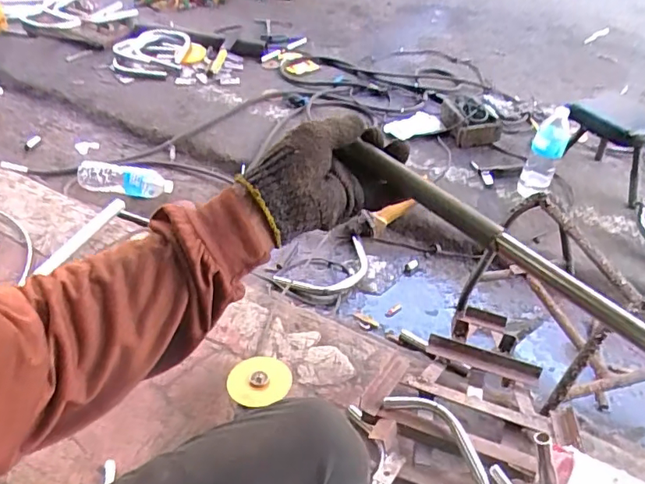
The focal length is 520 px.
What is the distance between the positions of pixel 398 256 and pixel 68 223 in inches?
30.87

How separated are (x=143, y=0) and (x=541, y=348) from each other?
6.543ft

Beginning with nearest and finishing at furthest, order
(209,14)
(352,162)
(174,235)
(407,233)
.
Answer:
1. (174,235)
2. (352,162)
3. (407,233)
4. (209,14)

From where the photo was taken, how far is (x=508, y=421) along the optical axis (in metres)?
0.83

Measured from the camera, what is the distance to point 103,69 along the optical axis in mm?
1819

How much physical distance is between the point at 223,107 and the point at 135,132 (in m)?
0.29

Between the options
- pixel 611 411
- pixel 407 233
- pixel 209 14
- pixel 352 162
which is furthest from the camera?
pixel 209 14

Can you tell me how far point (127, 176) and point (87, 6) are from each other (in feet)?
3.06

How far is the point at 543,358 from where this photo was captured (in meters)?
1.14

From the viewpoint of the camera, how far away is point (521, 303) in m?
1.24

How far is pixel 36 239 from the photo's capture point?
3.630 feet

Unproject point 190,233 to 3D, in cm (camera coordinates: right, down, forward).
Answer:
(-9.7, -0.6, 38.4)

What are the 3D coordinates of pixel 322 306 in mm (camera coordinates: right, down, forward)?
(0, 149, 1217)

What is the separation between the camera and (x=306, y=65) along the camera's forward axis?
1903 millimetres

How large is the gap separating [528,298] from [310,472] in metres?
0.93

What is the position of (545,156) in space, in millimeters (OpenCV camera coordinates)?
(595, -228, 1398)

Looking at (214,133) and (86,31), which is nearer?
(214,133)

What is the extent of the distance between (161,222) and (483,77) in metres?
1.87

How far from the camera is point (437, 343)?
3.012 ft

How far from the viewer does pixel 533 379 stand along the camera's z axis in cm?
89.0

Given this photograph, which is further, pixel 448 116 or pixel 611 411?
pixel 448 116

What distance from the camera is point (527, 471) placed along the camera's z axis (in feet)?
2.43
